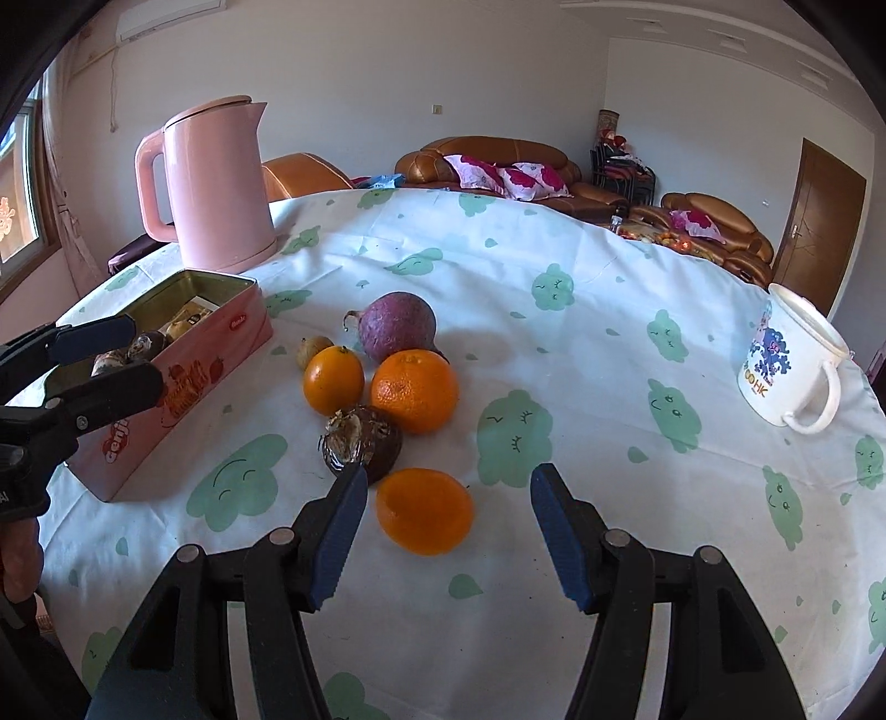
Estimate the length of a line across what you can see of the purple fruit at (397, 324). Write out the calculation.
True span ≈ 4.7 cm
Edges: (358, 332), (435, 318)
Span in the image = sqrt((435 - 358)^2 + (332 - 318)^2) = 78 px
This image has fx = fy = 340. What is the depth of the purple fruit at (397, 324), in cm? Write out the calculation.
Distance = focal length * true span / span in the image = 340 * 4.7 / 78 = 20.5 cm
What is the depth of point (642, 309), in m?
0.290
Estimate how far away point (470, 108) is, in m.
2.277
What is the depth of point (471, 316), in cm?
27.0
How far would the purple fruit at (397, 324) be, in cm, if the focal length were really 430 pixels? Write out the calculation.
Distance = focal length * true span / span in the image = 430 * 4.7 / 78 = 25.9 cm
